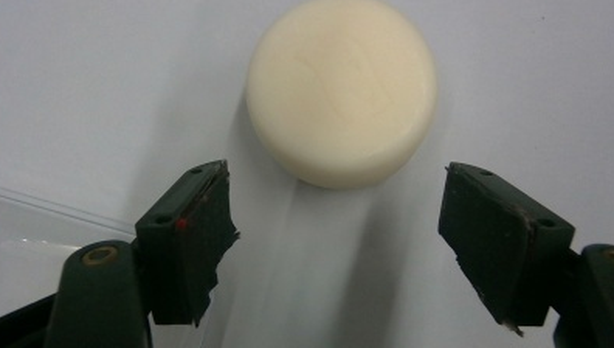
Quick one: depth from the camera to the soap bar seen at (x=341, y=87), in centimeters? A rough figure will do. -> Roughly 11 cm
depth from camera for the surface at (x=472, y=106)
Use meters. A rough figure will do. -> Roughly 0.14 m
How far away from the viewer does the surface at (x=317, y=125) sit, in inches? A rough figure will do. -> Roughly 4 in
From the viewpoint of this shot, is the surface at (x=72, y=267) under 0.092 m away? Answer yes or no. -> Yes
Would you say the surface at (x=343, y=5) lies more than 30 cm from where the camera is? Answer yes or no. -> No
